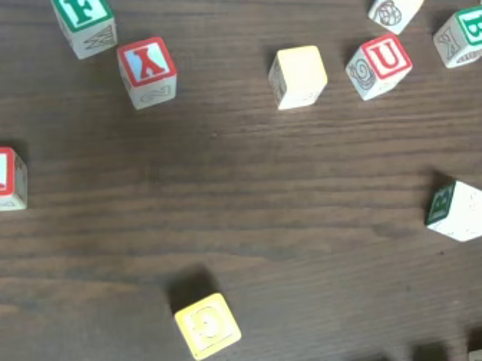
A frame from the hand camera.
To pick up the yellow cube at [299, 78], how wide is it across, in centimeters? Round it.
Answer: 4
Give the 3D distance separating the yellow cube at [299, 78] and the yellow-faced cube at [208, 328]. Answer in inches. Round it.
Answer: 7
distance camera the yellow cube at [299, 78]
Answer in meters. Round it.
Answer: 0.31
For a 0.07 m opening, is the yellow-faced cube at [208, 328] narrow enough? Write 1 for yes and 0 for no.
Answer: 1
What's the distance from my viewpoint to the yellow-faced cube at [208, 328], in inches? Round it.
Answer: 11
